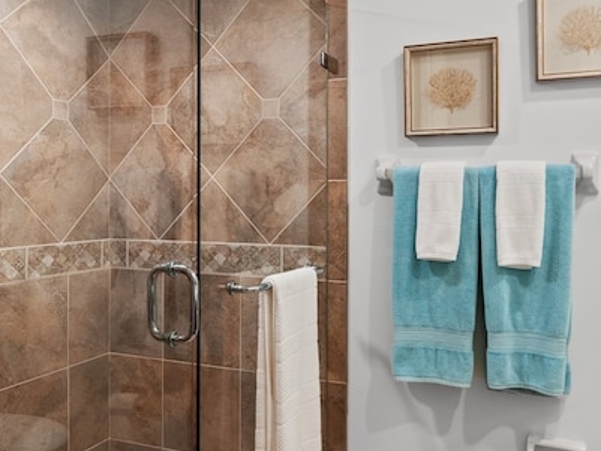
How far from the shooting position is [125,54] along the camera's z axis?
1.09 meters

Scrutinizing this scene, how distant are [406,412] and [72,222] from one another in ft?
3.86

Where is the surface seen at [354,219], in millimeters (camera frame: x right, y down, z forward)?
(177, -20, 1793)

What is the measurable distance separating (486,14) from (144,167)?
1096 mm

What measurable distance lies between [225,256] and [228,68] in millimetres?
452

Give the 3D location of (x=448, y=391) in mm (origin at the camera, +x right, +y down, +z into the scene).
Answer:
(451, 503, 1663)

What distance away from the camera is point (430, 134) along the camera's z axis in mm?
1653

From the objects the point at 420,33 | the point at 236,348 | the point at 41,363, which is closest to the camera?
the point at 41,363

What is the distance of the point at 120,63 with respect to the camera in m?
1.08

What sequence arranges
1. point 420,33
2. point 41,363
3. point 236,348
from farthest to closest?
point 420,33 > point 236,348 > point 41,363

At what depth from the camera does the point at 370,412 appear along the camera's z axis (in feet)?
5.83

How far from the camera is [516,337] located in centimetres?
148

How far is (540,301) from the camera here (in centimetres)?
145

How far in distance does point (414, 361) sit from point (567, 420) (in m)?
0.45

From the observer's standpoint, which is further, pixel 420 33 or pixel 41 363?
pixel 420 33

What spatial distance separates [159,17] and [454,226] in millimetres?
914

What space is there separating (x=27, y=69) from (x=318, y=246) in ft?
3.24

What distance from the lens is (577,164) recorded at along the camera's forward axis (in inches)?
57.5

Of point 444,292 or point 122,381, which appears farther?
point 444,292

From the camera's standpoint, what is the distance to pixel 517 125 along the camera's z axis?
156 cm

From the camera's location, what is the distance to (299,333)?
152 centimetres

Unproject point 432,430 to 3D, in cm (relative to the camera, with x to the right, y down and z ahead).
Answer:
(41, 63, 169)
